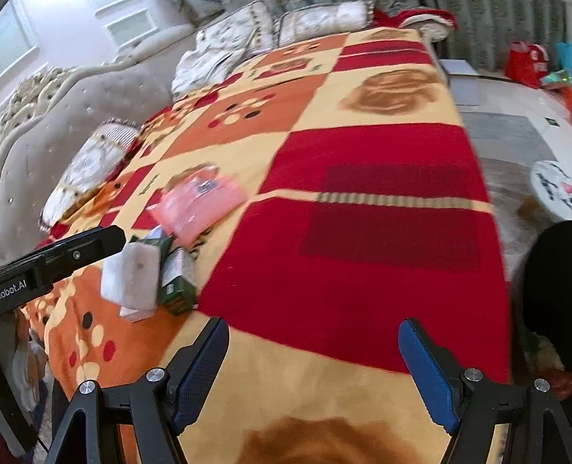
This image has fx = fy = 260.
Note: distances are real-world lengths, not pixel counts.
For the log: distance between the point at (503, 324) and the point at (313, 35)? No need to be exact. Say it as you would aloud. one hundred seventy-one centimetres
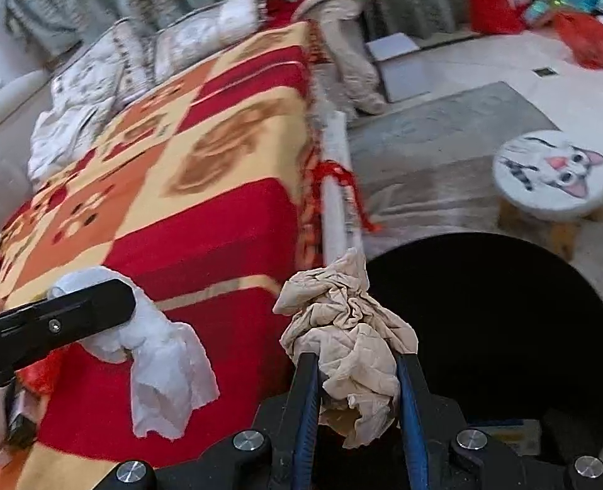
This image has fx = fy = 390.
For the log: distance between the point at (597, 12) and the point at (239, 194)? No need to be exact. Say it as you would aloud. one hundred ninety-one centimetres
